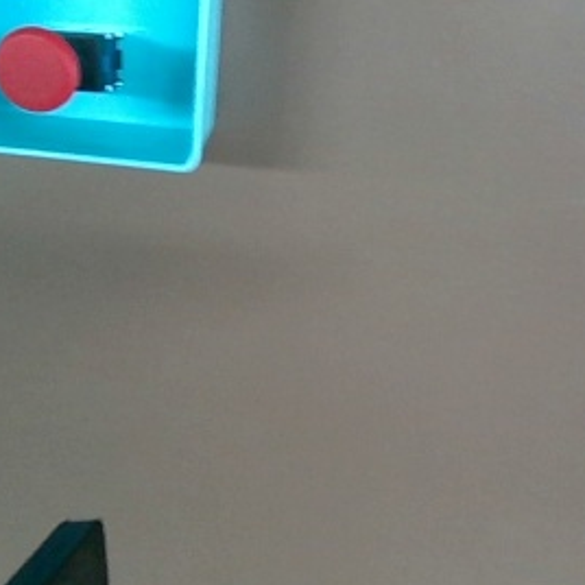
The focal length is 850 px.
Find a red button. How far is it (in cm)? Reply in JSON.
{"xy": [38, 66], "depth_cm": 37.9}
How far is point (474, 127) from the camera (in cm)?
47.6
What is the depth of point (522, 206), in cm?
48.8
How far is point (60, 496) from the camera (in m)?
0.517
